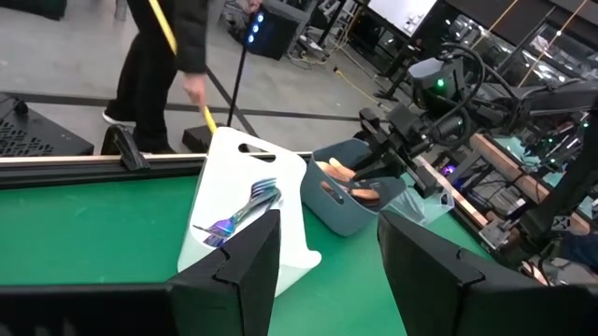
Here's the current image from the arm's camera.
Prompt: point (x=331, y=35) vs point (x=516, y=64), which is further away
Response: point (x=331, y=35)

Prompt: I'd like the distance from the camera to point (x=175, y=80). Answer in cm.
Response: 219

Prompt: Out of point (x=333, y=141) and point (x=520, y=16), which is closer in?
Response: point (x=333, y=141)

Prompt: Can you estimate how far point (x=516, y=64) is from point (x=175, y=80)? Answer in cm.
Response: 447

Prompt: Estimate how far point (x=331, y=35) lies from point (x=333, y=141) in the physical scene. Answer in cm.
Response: 290

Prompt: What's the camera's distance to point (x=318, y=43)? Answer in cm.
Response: 463

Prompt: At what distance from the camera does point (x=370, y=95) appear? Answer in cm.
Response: 450

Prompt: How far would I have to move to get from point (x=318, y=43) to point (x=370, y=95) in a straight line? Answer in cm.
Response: 115

